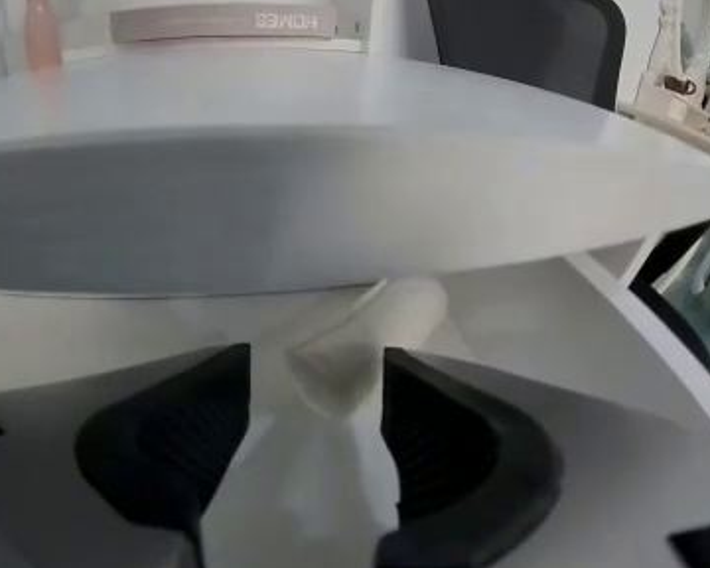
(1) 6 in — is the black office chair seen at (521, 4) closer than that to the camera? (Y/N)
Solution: N
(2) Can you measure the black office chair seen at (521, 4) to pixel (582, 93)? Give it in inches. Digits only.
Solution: 9.5
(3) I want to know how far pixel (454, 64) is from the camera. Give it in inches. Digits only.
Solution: 16.7
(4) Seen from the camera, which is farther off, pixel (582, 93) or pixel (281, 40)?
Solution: pixel (582, 93)
